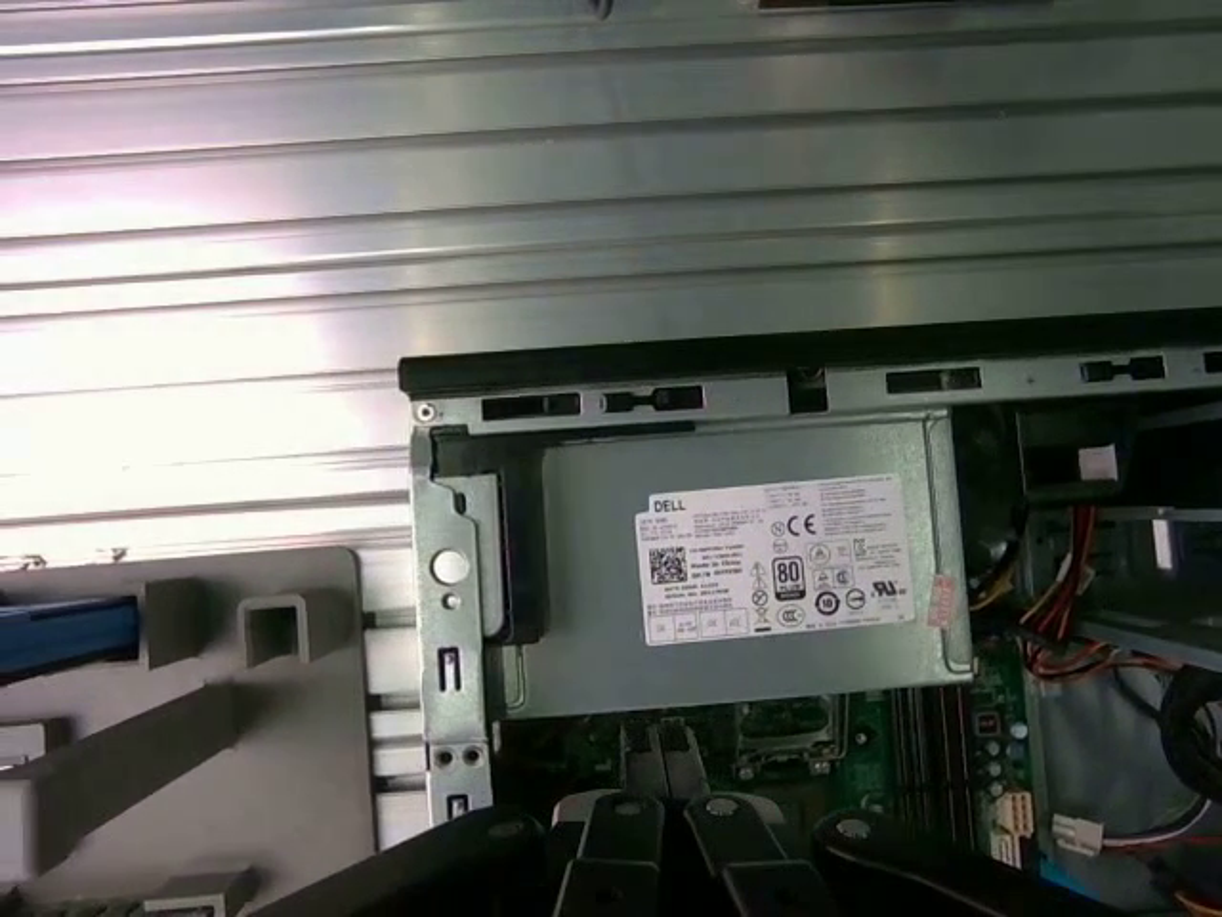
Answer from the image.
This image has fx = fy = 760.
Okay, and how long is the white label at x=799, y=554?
7.7 cm

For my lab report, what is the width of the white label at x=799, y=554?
4.2 cm

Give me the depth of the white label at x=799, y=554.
21.5 cm

